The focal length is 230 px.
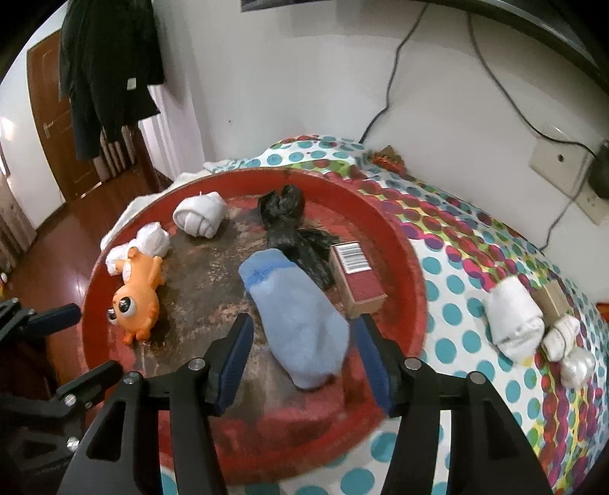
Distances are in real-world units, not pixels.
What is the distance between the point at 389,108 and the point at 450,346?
1.341 feet

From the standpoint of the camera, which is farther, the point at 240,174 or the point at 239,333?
the point at 240,174

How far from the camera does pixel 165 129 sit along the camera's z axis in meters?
0.969

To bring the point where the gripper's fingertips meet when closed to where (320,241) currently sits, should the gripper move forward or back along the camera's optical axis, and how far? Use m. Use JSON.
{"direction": "forward", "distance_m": 0.103}

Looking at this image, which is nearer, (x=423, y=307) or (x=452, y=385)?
(x=452, y=385)

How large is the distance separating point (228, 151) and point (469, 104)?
0.756m

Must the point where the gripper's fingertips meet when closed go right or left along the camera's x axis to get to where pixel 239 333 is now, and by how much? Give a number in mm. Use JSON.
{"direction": "left", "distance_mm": 29}

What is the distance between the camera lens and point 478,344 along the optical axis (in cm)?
17.3

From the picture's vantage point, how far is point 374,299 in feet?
0.564

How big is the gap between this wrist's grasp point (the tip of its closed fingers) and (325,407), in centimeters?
7.5

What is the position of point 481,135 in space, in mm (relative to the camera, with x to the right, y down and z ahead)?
(303, -209, 272)

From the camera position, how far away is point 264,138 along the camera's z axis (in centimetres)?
61.2

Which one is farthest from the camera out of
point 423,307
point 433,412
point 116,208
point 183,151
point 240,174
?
point 116,208

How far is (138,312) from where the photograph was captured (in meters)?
0.156

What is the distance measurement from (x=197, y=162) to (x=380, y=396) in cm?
114.4

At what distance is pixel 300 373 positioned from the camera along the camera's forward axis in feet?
0.472

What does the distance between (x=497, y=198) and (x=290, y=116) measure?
50.3 cm

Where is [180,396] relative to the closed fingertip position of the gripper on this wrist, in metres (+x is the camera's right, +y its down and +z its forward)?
(-0.039, 0.007, -0.073)

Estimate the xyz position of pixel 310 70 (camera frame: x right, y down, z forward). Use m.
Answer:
(0.015, -0.411, 0.392)

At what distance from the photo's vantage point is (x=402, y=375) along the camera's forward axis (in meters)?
0.072

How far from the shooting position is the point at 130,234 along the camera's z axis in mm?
233

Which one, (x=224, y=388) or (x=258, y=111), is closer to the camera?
(x=224, y=388)

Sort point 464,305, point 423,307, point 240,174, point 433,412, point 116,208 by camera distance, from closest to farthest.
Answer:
point 433,412, point 423,307, point 464,305, point 240,174, point 116,208

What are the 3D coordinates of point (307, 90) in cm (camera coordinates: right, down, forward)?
(0.8, -38.1, 43.2)

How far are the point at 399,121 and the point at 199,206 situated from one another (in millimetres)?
379

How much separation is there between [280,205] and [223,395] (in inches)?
9.09

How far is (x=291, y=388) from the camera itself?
155mm
